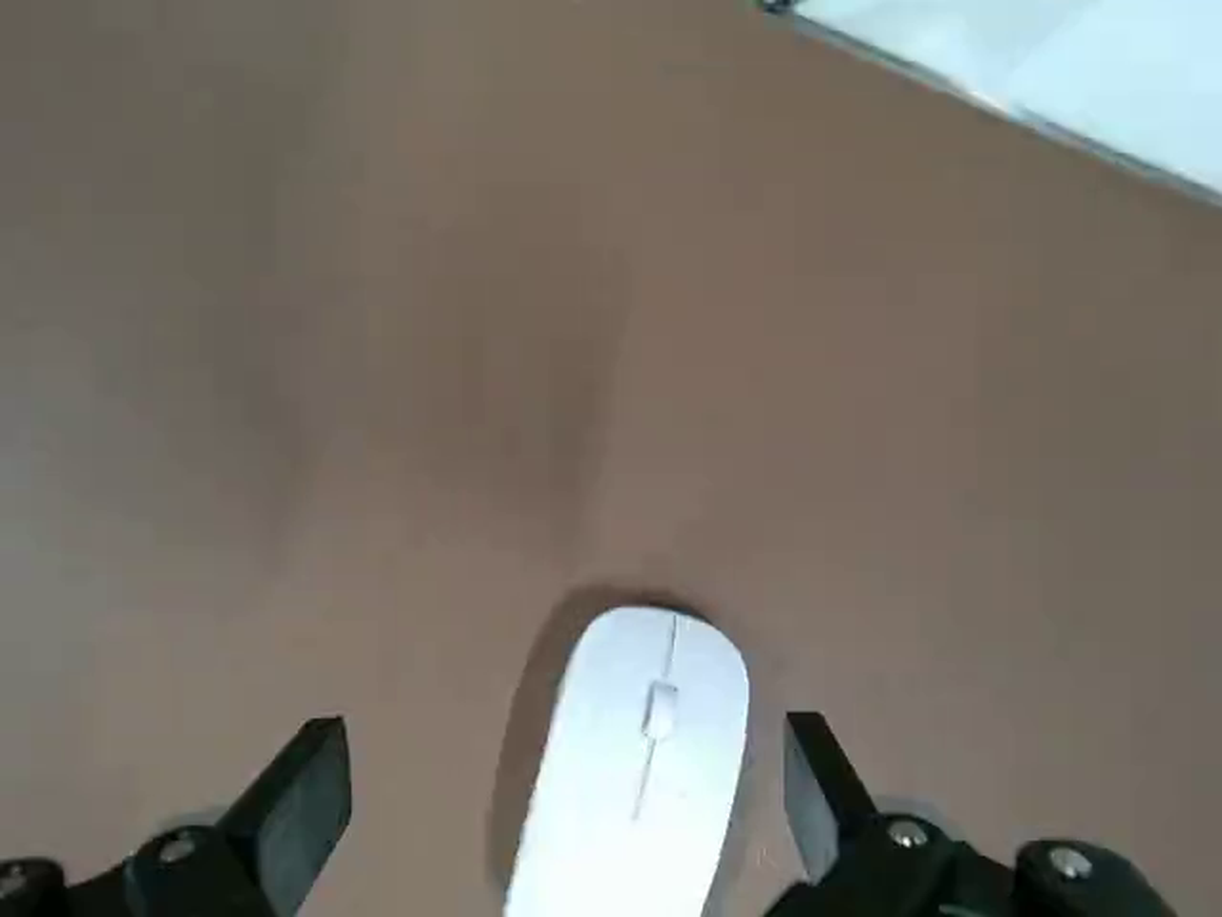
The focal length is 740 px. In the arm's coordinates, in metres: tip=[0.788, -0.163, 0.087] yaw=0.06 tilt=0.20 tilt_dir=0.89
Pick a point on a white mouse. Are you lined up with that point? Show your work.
White mouse: at (640, 767)
Going straight down, the gripper lands at: (554, 644)
Error right in the picture ≈ 0.024 m
Error up in the picture ≈ -0.033 m
Picture right, in the arm's axes = (cos(yaw), sin(yaw)) = (cos(0.06), sin(0.06)) = (0.998, 0.060)
Picture up, in the arm's axes = (-sin(yaw), cos(yaw)) = (-0.060, 0.998)
Move = error right · picture right + error up · picture up = 0.024 · (0.998, 0.060) + (-0.033) · (-0.060, 0.998) = (0.026, -0.031) m
Target = tip + move = (0.788, -0.163) + (0.026, -0.031) = (0.814, -0.194) m
Distance to move = √(0.026² + (-0.031)²) = 0.040 m
Lined up (within 0.02 m)? 0.040 ≥ 0.02, so no
